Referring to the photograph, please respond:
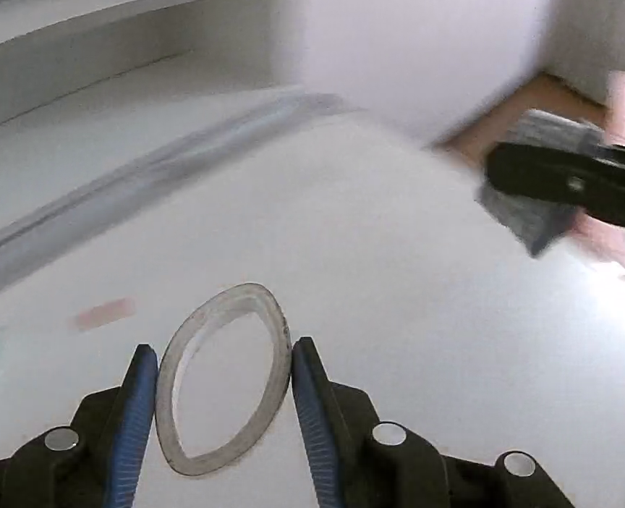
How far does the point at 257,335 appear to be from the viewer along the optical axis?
9.75 inches

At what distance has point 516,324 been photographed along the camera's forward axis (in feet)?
0.922

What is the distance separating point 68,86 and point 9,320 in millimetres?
270

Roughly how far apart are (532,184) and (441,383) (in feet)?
0.442

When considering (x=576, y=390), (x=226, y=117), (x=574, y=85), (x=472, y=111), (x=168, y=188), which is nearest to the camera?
(x=576, y=390)

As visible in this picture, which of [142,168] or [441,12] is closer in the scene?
[142,168]

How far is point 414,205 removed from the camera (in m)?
0.349

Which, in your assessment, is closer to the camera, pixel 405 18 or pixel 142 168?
pixel 142 168

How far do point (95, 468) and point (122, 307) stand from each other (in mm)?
192

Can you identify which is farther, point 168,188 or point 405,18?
point 405,18

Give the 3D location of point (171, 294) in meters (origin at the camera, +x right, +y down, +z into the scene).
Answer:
(-0.084, 0.025, 0.256)

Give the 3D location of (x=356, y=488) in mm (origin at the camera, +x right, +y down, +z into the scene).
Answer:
(10, 41, 71)

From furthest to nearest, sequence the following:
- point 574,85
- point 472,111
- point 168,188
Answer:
point 574,85 > point 472,111 > point 168,188

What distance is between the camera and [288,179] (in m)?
0.349

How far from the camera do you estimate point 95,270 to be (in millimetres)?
258

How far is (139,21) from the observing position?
1.304ft

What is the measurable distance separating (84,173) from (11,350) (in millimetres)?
167

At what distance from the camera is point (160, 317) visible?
24.4 cm

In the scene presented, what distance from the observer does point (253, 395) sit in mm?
222

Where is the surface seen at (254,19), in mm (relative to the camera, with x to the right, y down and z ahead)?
(-52, -246, 419)

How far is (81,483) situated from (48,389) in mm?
171

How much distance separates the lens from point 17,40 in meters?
0.224

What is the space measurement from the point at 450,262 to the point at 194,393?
198mm
